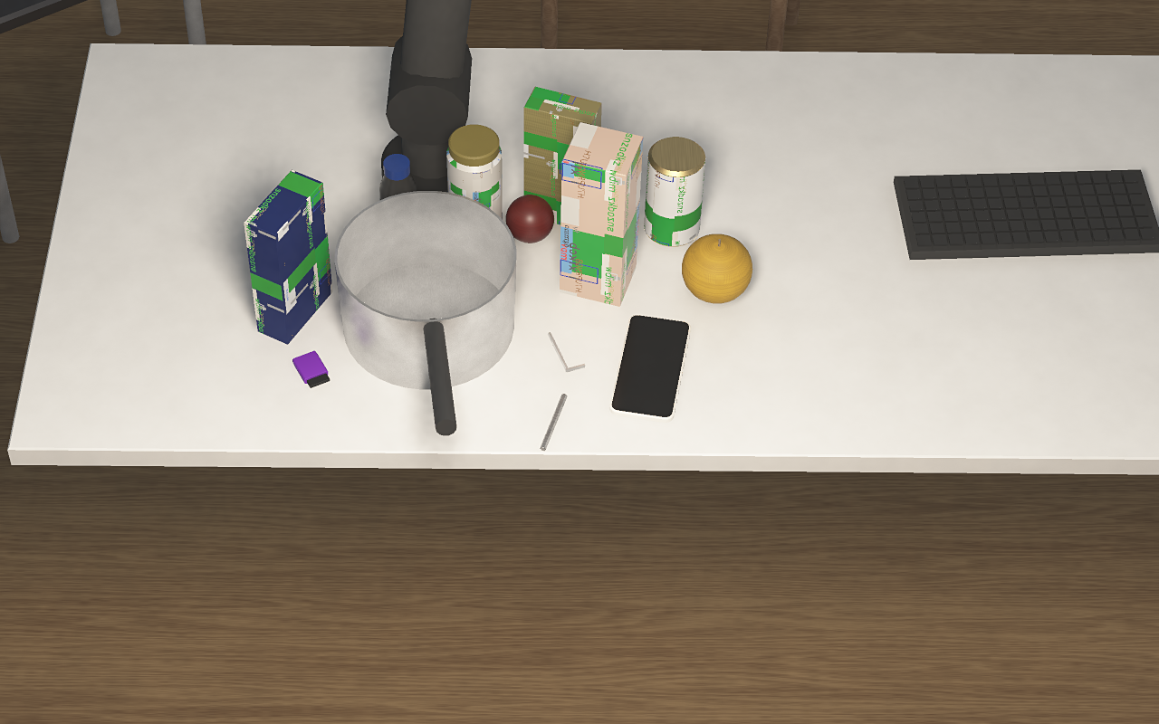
Question: Need depth of the can located at column 674, row 191 from the camera.
Answer: ~2.65 meters

Question: What is the direct line distance between the hex key located at column 561, row 357 and the can located at column 674, row 191?
Answer: ~0.23 meters

Question: Work out how far the hex key located at column 561, row 357 is from the camera's viewpoint.
Answer: ~2.60 meters

Question: Distance, the spot at column 531, row 125 to the plug located at column 311, row 369?
Answer: ~0.37 meters

Question: Is the spot at column 1057, row 417 less than 1.2 meters away from where the picture was taken?
Answer: no

Question: If I'm looking through this camera, how far away is the plug located at column 311, row 369?
Answer: ~2.58 meters

Question: Say how far the spot at column 140, row 115 is from the spot at column 371, row 332.
Answer: ~0.53 meters

